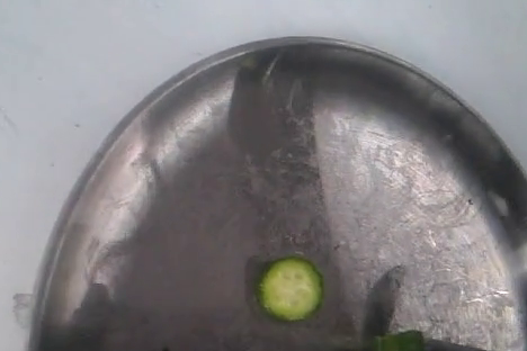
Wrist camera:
Query: Before I do anything, I need to know how wide the cut vegetable @ (291, 284) is. Use centimeters. Return JSON.
Result: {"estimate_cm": 2.3}
Query: Where along the depth axis is the steel plate @ (318, 149), counting from the camera (centimeters)? Return JSON.
Result: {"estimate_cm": 23.1}
Query: Estimate the camera's range to the cut vegetable @ (291, 284). Use centimeters. Return JSON.
Result: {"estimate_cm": 19.5}
